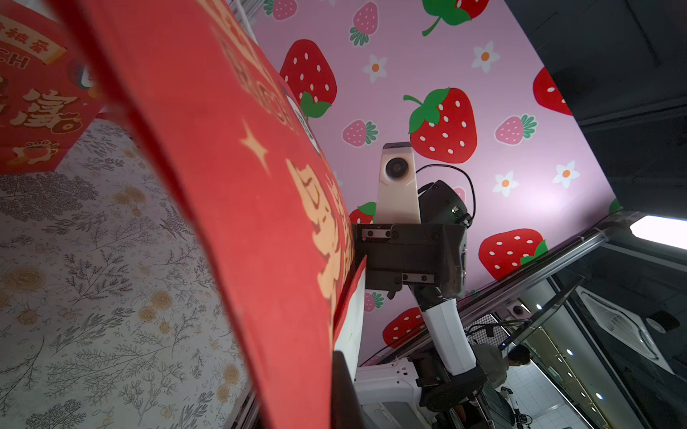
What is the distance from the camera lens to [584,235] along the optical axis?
1.956 ft

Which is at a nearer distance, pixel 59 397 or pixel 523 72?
pixel 59 397

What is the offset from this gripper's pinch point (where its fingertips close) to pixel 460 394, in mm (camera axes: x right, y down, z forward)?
(215, 226, 315)

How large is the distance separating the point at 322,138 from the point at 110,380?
60.2cm

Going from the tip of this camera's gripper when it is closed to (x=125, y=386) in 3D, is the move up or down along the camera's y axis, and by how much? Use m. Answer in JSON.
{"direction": "down", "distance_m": 0.174}

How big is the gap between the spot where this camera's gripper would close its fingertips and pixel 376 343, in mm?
723

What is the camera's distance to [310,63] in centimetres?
62.7

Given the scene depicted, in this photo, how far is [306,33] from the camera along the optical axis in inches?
24.22

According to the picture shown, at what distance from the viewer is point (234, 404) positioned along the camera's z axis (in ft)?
1.513

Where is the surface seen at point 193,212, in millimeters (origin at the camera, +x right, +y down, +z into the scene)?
(-24, -2, 41)

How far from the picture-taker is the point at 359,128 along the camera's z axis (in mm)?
636

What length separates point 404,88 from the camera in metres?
0.598

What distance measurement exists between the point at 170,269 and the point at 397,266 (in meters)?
0.511

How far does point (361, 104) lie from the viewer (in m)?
0.624

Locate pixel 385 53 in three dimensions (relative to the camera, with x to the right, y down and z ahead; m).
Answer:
(0.123, -0.391, 0.592)

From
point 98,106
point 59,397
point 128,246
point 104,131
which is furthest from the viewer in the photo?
point 104,131

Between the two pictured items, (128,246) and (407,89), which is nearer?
(128,246)

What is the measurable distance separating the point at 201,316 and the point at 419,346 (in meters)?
0.573

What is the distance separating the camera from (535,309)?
619 mm

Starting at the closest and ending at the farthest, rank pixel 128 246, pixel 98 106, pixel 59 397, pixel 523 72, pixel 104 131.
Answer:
1. pixel 59 397
2. pixel 98 106
3. pixel 128 246
4. pixel 523 72
5. pixel 104 131

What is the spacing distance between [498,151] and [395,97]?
0.282 meters

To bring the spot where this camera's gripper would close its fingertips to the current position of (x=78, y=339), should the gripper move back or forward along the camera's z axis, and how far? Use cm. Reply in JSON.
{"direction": "forward", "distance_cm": 24.4}

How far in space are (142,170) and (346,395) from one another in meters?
0.775

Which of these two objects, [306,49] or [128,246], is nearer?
[128,246]

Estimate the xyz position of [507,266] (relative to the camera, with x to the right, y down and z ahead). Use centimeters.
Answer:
(46.6, 11.2, 65.0)

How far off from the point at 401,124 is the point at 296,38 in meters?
0.343

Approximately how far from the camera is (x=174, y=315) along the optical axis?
18.47 inches
